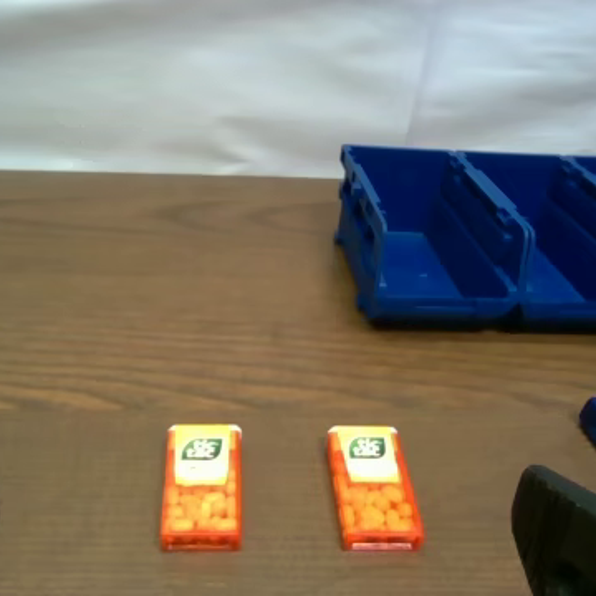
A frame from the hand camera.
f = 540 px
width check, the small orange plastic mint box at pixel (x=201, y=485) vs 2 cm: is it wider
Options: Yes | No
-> Yes
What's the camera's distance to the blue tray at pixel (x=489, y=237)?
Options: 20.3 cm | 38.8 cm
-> 38.8 cm
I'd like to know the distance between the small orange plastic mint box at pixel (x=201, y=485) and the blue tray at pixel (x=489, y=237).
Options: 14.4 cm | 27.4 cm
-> 27.4 cm
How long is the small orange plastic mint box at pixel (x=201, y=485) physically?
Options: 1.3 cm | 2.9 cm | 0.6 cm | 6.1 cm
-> 6.1 cm
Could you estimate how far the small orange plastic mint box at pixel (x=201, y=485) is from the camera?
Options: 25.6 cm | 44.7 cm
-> 25.6 cm
